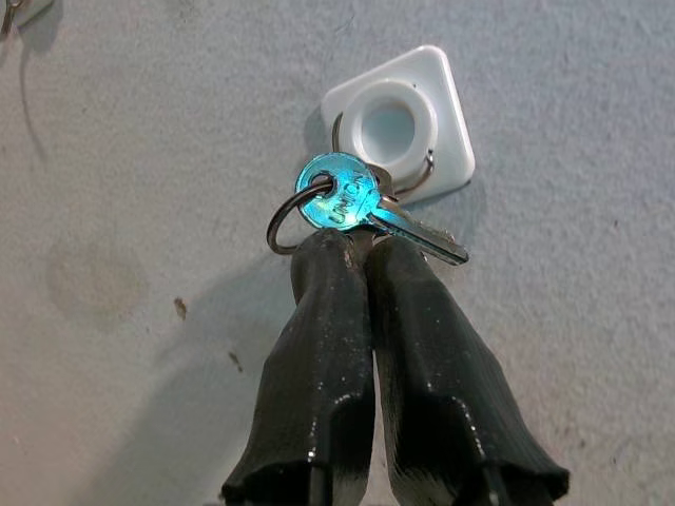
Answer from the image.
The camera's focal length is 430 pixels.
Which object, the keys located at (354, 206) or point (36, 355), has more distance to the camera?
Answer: point (36, 355)
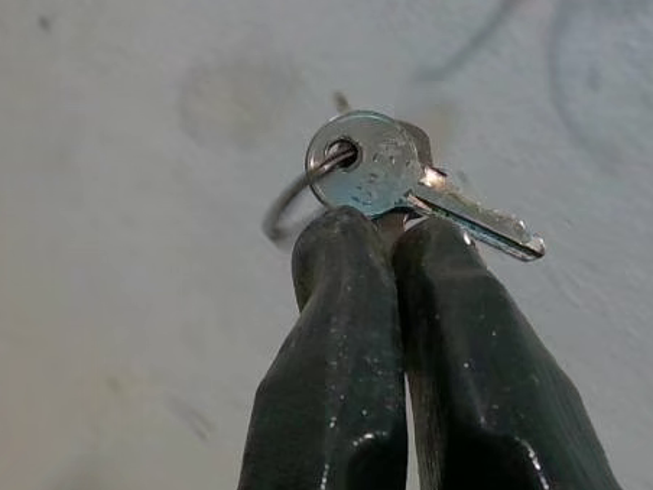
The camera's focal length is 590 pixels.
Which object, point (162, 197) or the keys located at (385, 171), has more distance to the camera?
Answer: point (162, 197)
